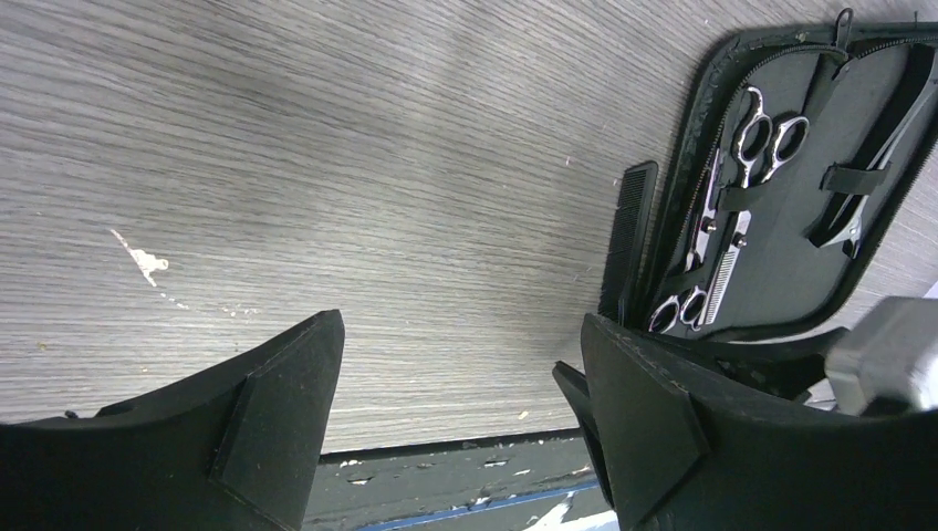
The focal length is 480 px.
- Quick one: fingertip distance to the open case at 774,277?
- about 29.3 centimeters
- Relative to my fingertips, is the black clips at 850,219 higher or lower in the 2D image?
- higher
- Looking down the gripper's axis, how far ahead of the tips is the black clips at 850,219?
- about 13.4 centimeters
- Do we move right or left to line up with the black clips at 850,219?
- right
